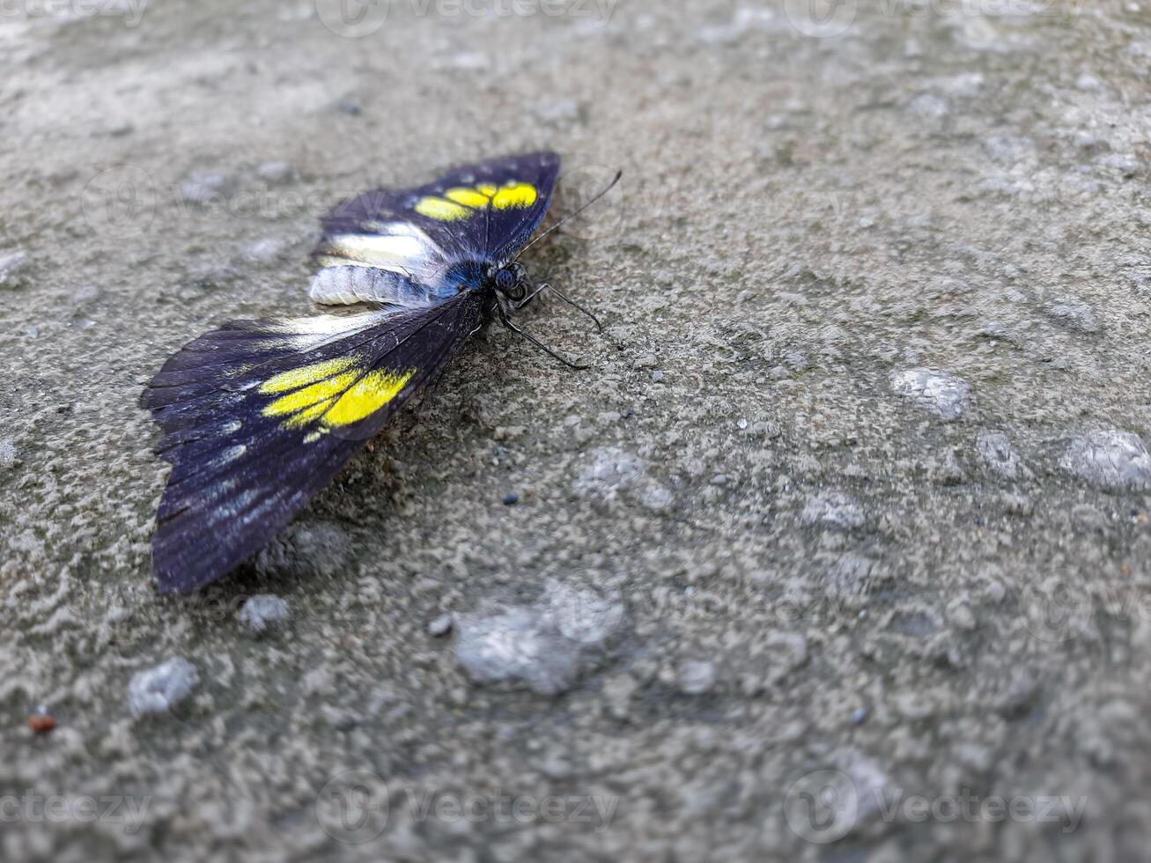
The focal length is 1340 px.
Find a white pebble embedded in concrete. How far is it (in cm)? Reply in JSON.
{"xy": [517, 649], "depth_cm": 12.2}
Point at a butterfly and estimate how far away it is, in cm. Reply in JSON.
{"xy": [334, 363], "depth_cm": 13.9}
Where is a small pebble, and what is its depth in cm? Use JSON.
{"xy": [933, 390], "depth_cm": 13.9}
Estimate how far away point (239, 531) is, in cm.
12.3
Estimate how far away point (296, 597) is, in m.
0.127
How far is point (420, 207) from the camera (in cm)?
16.9
